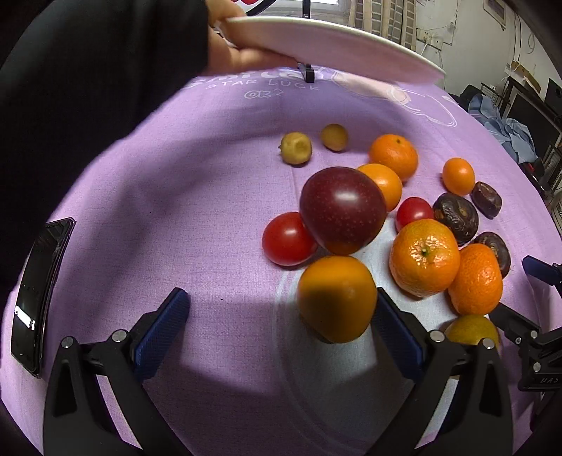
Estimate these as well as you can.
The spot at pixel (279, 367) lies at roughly 8.9 cm from the camera.
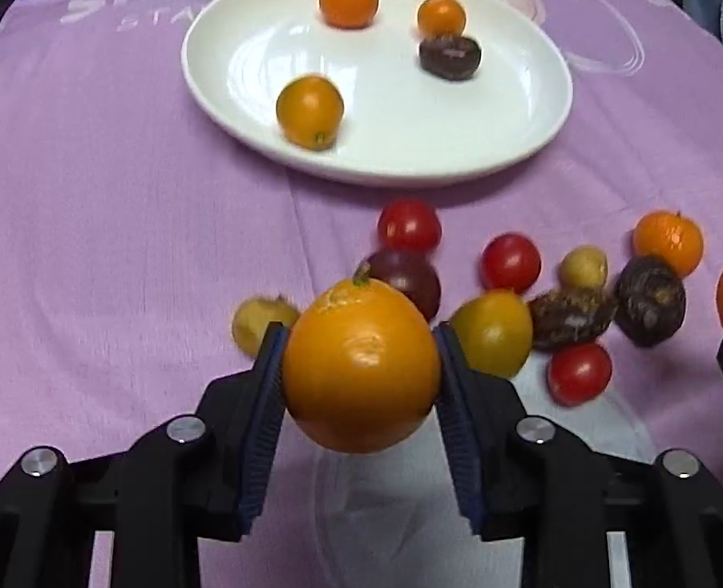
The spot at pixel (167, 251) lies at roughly 22.6 cm from the camera.
